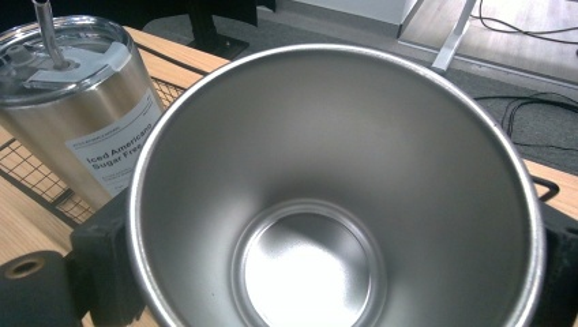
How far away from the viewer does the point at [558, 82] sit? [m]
About 1.332 metres from the camera.
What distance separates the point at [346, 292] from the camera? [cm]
10.5 centimetres or so.
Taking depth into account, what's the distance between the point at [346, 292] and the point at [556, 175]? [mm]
Somewhere around 318 millimetres.
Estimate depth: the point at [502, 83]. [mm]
Somewhere near 1344 millimetres.
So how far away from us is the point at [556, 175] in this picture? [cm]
Roughly 29.8 centimetres.
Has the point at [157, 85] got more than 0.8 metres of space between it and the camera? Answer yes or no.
No.
